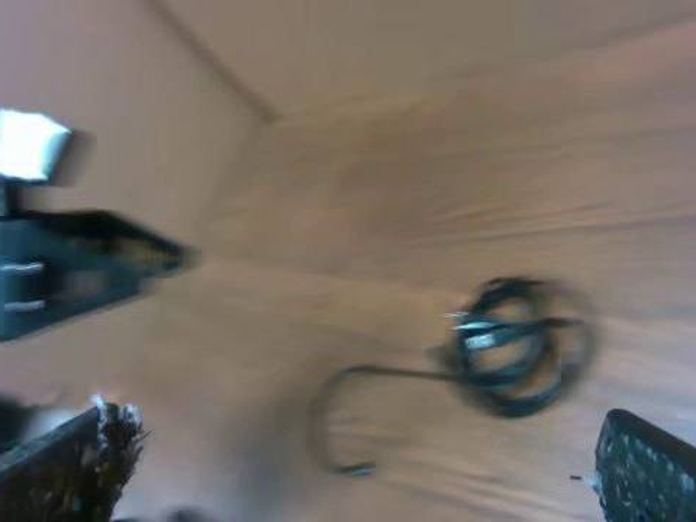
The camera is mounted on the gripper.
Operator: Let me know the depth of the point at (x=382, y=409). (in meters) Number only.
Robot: 0.513
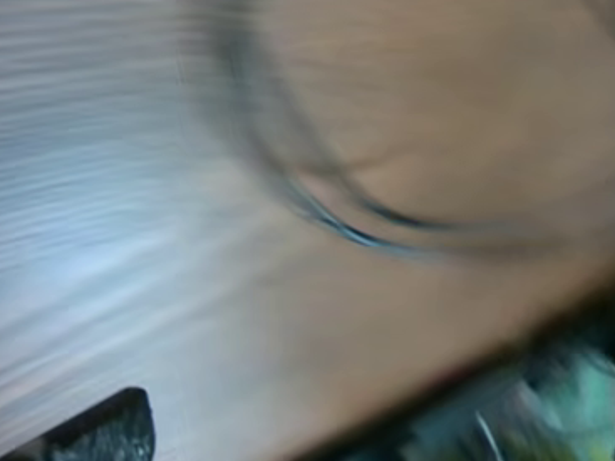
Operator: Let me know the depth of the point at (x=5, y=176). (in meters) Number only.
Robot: 0.170
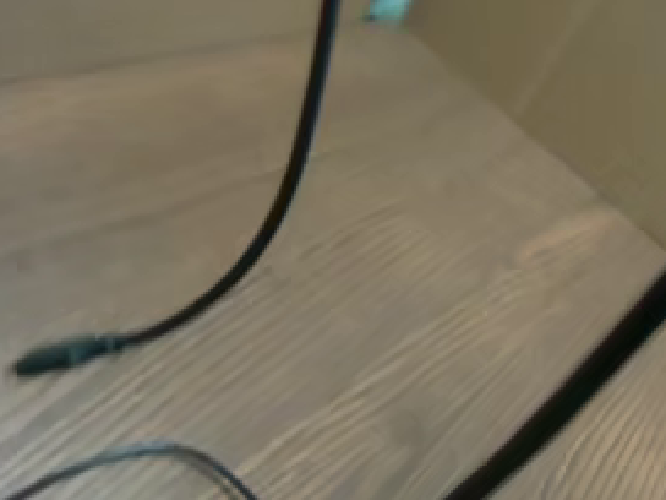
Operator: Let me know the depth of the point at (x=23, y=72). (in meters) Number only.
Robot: 0.723
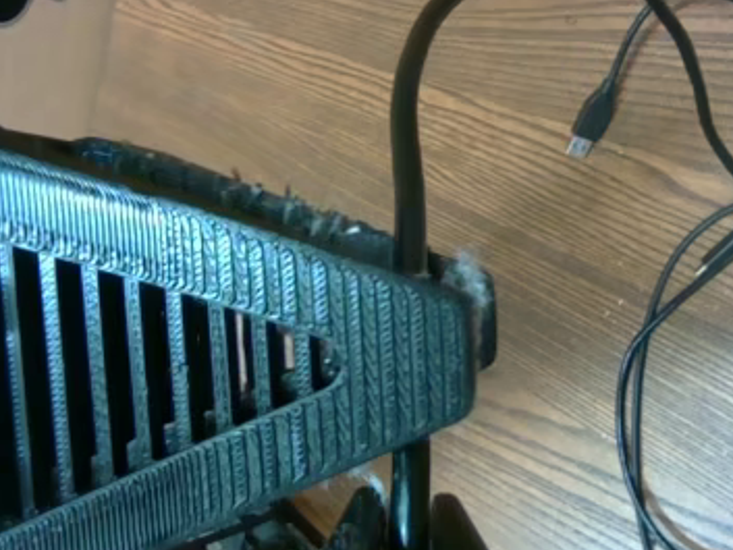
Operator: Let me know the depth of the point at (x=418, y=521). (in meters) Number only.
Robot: 0.080
